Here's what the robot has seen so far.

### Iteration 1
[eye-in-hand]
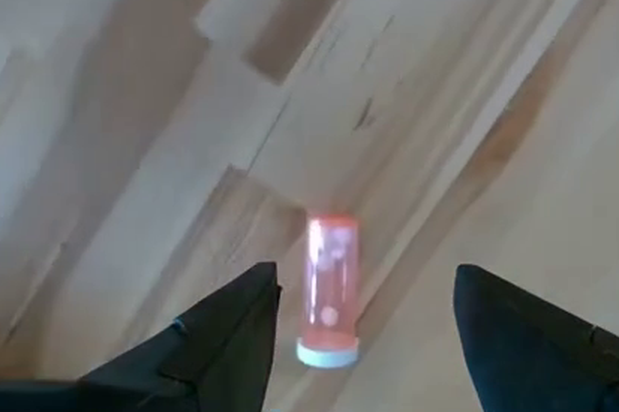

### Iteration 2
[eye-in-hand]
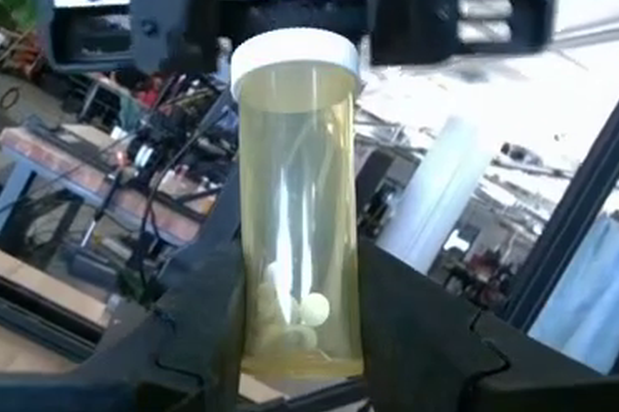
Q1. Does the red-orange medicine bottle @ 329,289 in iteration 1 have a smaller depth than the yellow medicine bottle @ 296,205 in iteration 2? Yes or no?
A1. No.

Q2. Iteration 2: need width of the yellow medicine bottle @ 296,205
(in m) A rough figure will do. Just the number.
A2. 0.02

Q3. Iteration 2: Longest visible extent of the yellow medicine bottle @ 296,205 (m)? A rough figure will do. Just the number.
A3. 0.06

